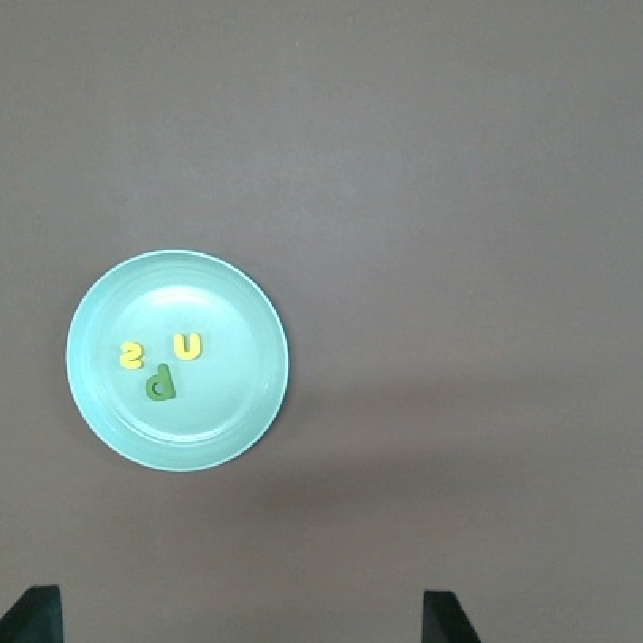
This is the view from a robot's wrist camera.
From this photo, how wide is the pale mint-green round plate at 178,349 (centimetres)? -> 20 centimetres
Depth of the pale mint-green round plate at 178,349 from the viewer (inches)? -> 22 inches
